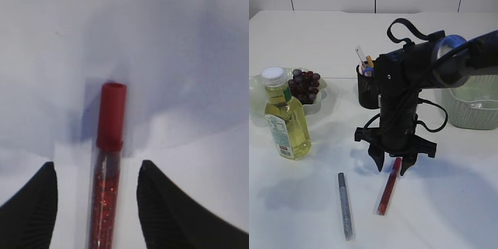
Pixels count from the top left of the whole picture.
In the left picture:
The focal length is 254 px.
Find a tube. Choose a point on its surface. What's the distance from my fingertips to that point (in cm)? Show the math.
Where the fingertips would meet: pixel (95, 168), depth ≈ 12.1 cm
Tube: pixel (105, 201), depth ≈ 14.0 cm
Forward = object depth − fingertip depth = 14.0 − 12.1 = 1.9 cm
Right of the fingertips ≈ 0.5 cm
Down from the fingertips ≈ 2.3 cm
Total distance = √(forward² + right² + down²) = √(1.9² + 0.5² + 2.3²) = 3.0 cm
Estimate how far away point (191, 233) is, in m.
0.07
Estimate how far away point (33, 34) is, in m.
0.12
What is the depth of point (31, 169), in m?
0.15
